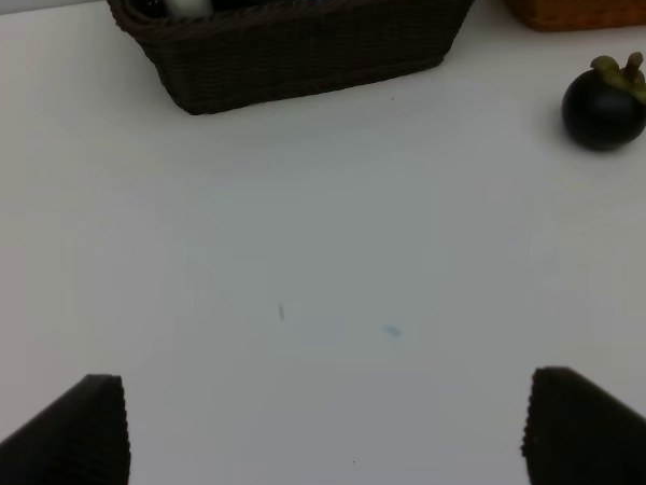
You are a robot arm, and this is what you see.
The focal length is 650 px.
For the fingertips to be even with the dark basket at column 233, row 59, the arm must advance 38.3 cm.
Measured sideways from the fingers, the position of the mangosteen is 21.0 cm to the right.
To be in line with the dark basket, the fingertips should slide 5.5 cm to the left.
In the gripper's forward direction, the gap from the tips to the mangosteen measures 36.4 cm.
